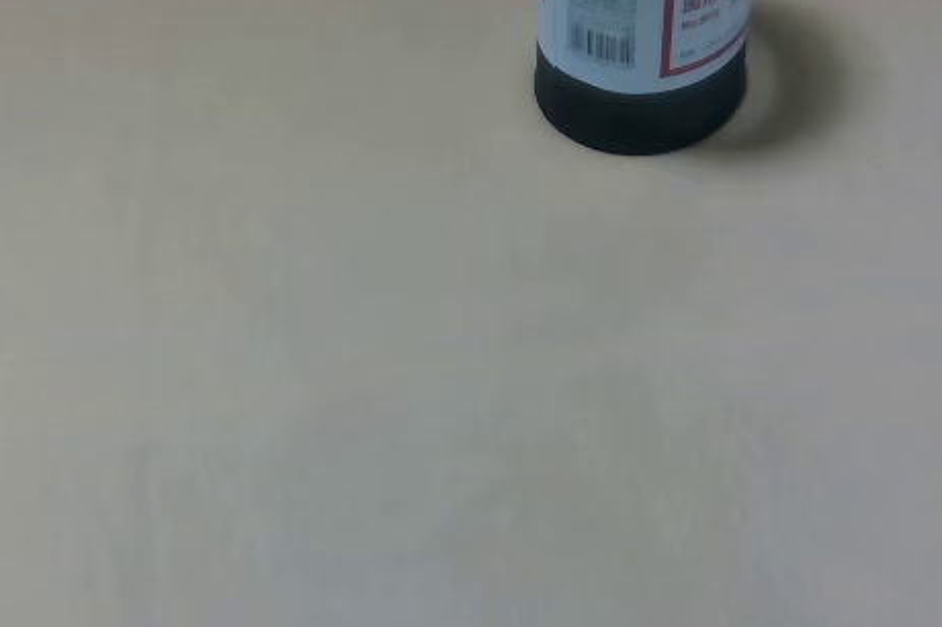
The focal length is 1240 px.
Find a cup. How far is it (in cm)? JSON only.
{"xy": [644, 35], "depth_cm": 42.9}
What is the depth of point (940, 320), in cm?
41.5
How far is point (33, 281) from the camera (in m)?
0.46
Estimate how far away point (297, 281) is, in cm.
44.7
